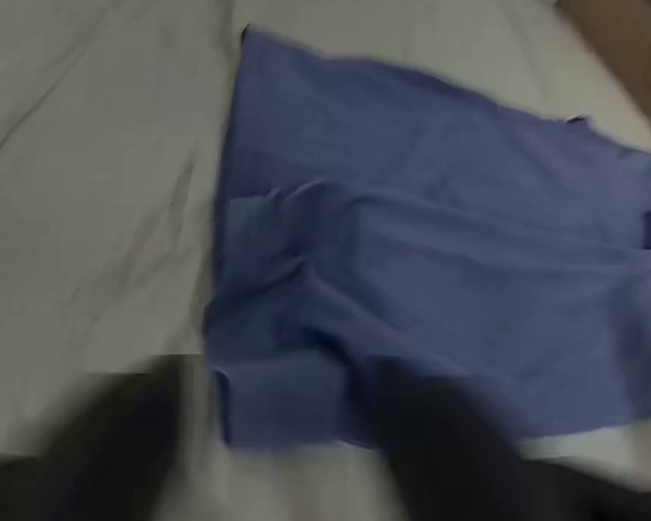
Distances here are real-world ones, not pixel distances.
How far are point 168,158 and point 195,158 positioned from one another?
0.017 meters

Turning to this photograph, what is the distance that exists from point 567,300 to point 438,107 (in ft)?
0.635

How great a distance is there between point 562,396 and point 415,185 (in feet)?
0.586

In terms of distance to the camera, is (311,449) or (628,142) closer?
(311,449)

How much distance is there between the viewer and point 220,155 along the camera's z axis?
0.251 meters

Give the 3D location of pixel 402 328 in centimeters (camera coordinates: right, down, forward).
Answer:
(4.1, 3.8, 23.1)

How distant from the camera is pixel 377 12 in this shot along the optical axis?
0.429 metres

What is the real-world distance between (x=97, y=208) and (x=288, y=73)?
0.586ft

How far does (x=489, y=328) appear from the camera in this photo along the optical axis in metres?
0.259

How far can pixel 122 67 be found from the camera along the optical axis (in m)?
0.255

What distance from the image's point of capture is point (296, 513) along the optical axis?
17.8 cm

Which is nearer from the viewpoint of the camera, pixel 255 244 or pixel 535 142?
pixel 255 244

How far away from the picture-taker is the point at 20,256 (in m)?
0.177

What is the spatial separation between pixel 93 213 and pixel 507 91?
452mm

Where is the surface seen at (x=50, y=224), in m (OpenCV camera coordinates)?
(-0.141, -0.013, 0.191)

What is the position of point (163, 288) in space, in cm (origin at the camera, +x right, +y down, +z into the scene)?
(-7.9, 1.5, 20.2)

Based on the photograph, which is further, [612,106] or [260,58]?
[612,106]

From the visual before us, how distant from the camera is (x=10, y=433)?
0.143 meters

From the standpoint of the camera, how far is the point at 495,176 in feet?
1.121

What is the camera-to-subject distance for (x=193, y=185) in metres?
0.235

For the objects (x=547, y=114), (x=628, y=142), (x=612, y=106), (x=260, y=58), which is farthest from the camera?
(x=612, y=106)

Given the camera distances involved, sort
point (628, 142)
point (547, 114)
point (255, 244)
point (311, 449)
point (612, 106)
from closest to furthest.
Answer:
point (311, 449) → point (255, 244) → point (547, 114) → point (628, 142) → point (612, 106)

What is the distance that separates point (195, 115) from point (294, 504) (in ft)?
0.764
